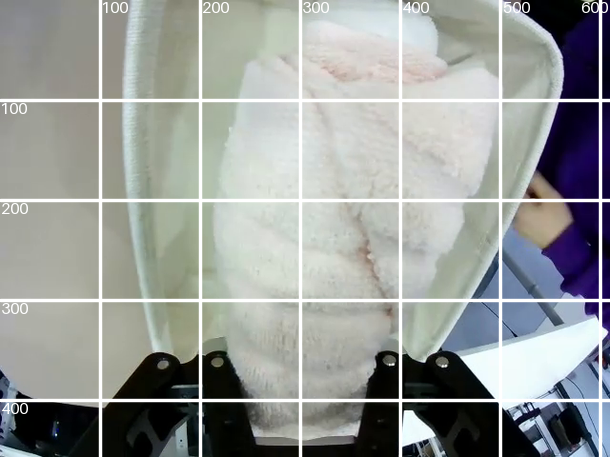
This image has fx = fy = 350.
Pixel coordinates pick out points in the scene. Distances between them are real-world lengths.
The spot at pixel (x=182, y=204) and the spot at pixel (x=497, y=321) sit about two hundred one centimetres from each other.
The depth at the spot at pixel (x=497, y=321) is one hundred seventy-nine centimetres.
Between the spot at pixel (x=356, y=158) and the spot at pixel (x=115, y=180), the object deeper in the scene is the spot at pixel (x=115, y=180).
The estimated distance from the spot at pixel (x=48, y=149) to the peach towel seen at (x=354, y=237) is twenty-six centimetres.
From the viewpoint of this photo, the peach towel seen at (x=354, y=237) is nine centimetres away.
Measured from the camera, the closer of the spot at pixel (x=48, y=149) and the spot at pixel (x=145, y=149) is the spot at pixel (x=145, y=149).
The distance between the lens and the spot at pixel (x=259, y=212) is ten centimetres.
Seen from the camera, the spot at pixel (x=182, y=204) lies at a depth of twenty-eight centimetres.
